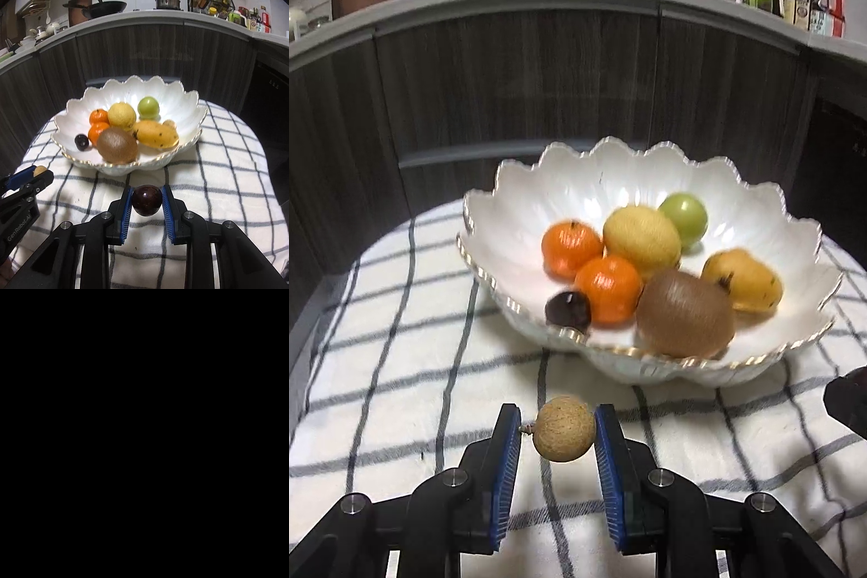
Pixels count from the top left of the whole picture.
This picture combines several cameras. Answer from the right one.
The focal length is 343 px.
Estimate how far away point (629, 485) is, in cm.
7.4
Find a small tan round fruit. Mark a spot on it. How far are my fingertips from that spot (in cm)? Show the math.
Where the fingertips would meet: at (555, 416), depth ~ 13.1 cm
Small tan round fruit: at (563, 429), depth ~ 11.2 cm
Forward = object depth - fingertip depth = 11.2 - 13.1 = -1.9 cm
Right of the fingertips ~ 0.3 cm
Down from the fingertips ~ 0.0 cm
Total distance = sqrt(forward**2 + right**2 + down**2) = sqrt((-1.9)**2 + 0.3**2 + 0.0**2) = 1.9 cm
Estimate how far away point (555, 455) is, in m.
0.113
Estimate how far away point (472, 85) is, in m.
0.582
